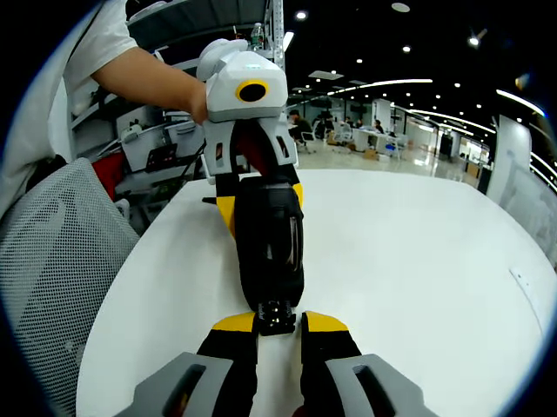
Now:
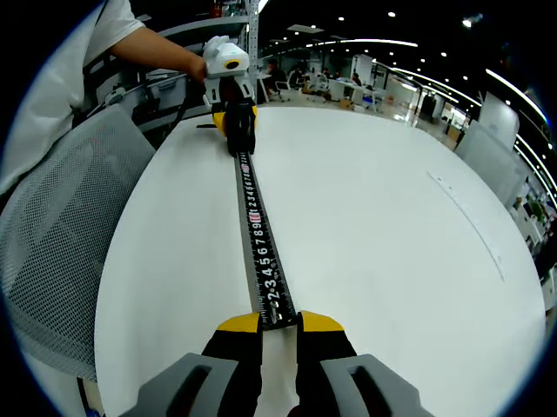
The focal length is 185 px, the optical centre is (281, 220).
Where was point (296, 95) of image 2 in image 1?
[321, 146]
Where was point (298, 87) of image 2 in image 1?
[322, 137]
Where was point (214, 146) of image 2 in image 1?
[218, 257]
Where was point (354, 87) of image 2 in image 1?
[377, 135]
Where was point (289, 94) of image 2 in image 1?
[315, 145]
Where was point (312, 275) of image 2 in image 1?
out of view
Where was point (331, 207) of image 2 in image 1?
out of view
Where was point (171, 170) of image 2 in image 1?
[143, 305]
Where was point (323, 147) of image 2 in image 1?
[405, 265]
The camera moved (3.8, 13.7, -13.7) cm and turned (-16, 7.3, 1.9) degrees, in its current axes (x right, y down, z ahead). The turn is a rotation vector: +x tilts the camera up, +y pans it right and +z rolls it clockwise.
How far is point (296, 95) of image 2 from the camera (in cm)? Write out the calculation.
In image 1: (321, 146)
Lens distortion: too large to triangulate
Depth ≈ 399.4 cm
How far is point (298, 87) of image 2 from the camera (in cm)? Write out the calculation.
In image 1: (322, 137)
Lens distortion: too large to triangulate
Depth ≈ 406.1 cm
